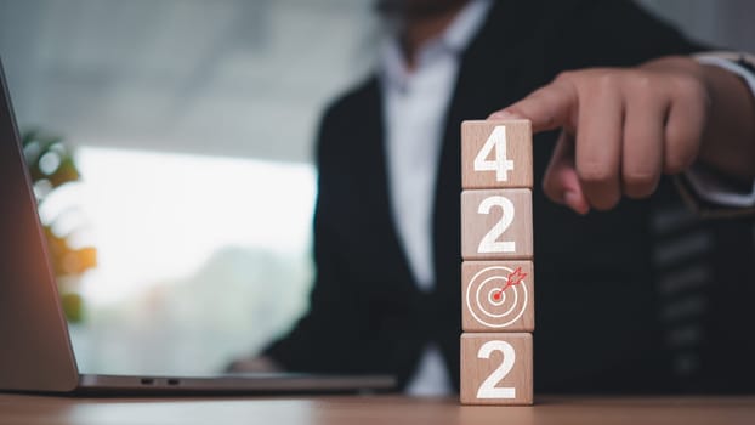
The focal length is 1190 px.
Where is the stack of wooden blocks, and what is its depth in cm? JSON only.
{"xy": [497, 261], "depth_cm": 59.0}
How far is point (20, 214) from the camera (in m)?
0.57
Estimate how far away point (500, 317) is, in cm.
58.7
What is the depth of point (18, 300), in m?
0.58
